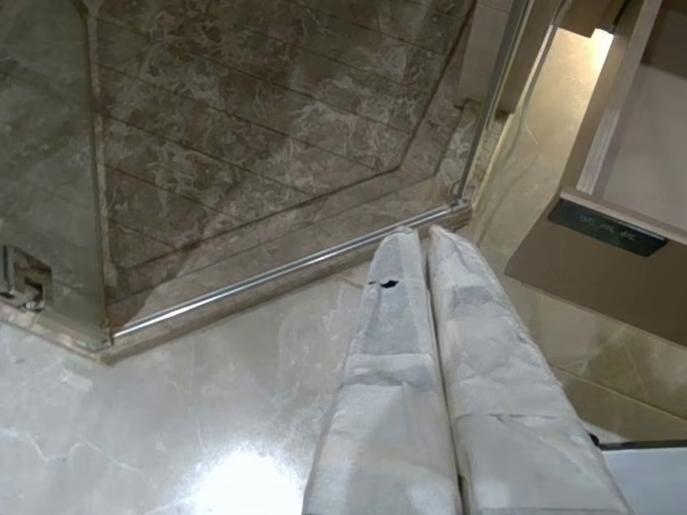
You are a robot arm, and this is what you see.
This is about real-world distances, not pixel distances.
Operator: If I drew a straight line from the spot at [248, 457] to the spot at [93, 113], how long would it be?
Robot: 55.4 centimetres
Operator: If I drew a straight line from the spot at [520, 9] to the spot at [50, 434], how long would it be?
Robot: 79.1 centimetres
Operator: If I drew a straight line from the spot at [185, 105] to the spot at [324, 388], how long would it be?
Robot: 48.4 centimetres
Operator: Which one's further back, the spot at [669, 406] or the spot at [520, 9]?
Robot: The spot at [669, 406]
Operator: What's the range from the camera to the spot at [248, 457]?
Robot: 87.5 centimetres
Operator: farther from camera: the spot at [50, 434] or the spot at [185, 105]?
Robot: The spot at [185, 105]
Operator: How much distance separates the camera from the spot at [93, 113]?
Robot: 99.0 centimetres
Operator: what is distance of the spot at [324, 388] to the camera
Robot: 90.2 centimetres
